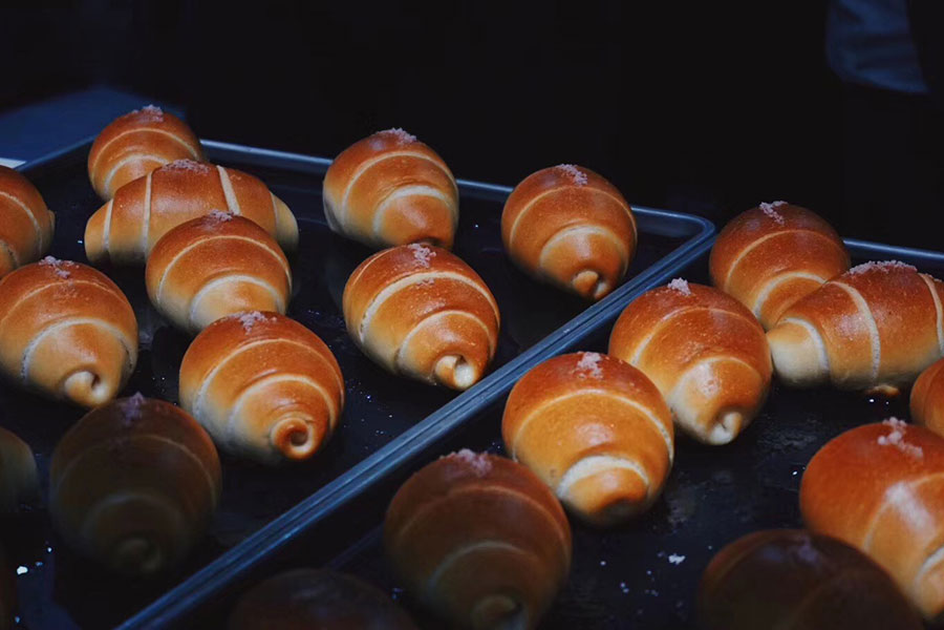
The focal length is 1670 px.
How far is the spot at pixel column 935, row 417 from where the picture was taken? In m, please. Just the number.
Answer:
0.788
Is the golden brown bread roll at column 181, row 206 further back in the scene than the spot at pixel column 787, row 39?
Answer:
No
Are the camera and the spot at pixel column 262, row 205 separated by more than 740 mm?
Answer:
Yes
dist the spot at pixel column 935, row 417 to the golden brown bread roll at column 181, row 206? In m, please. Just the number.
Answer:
0.437
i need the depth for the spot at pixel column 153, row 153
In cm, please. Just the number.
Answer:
104.6
